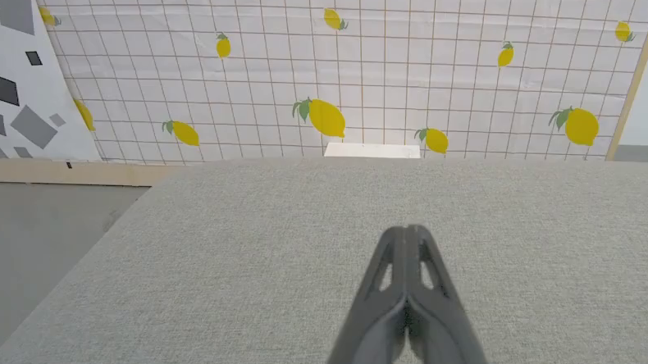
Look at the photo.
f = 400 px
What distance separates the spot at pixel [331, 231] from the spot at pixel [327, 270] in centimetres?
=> About 4.3 centimeters
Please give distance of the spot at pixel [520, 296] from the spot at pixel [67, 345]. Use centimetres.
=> About 27.6 centimeters
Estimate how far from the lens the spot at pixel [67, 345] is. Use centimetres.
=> About 25.6 centimeters
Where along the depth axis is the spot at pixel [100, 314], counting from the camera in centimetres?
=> About 27.4 centimeters
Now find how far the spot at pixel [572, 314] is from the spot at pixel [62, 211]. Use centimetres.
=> About 108.6 centimeters
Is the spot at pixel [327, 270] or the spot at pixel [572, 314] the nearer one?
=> The spot at pixel [572, 314]
